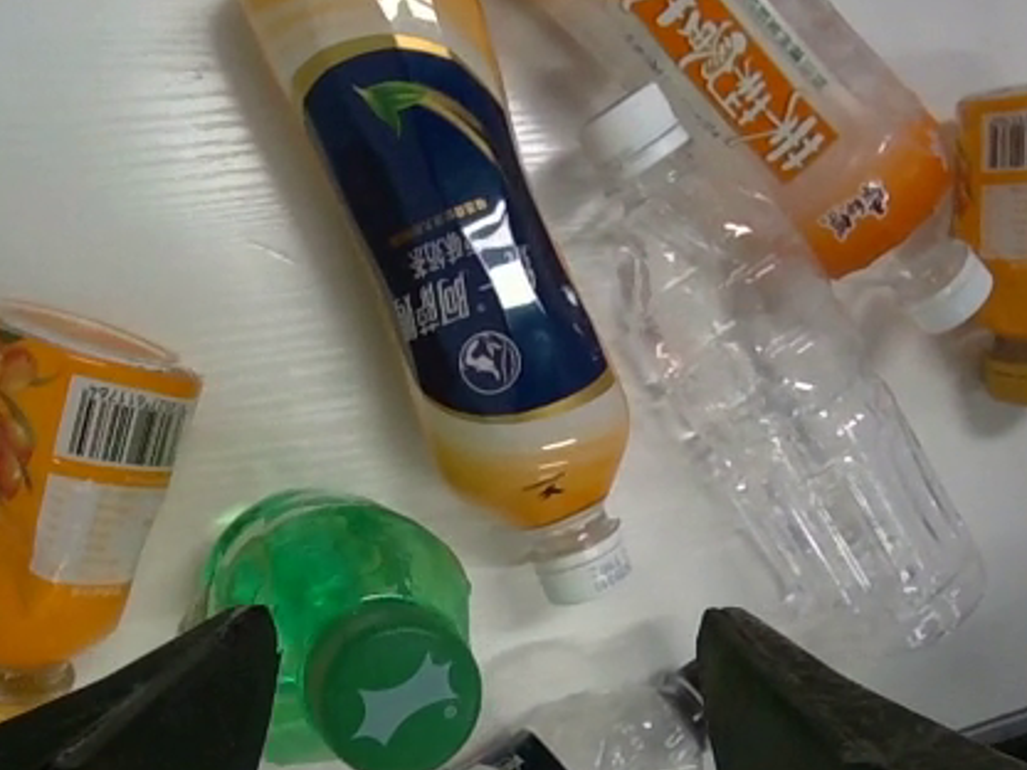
Operator: Looking at a see-through print of this image from behind, is the green-capped bottle near column 359, row 586 to the left or right of the orange labelled bottle near column 48, row 420?
Robot: left
Operator: If the white cap near column 635, row 134 were pushed directly away from the orange labelled bottle near column 48, row 420, would it move to the right or left in the image?
Robot: right
Operator: For an observer opposite the camera and looking at it, does the white cap near column 635, row 134 appear to the right of the green-capped bottle near column 359, row 586?
Robot: no
